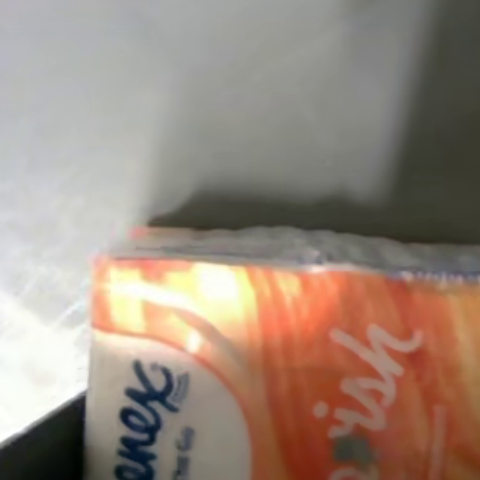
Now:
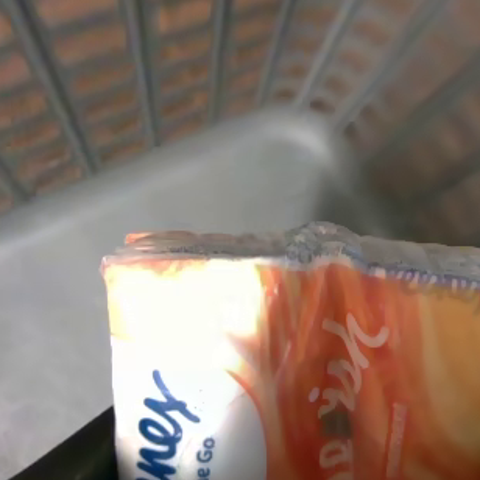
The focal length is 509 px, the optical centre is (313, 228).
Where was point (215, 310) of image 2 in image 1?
moved
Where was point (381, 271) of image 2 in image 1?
moved
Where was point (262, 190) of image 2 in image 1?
out of view
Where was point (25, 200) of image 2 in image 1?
out of view
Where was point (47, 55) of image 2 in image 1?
out of view
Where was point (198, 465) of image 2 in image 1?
moved
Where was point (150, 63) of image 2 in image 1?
out of view
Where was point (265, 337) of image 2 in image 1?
moved
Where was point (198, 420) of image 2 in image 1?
moved
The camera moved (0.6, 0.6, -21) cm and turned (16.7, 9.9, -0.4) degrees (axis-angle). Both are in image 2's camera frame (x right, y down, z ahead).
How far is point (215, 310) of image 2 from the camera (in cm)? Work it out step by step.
Same point in image 1: it moved, so can't triangulate
Depth by eye ≈ 6.7 cm
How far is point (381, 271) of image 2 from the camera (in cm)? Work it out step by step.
Same point in image 1: it moved, so can't triangulate
Depth by eye ≈ 7.2 cm
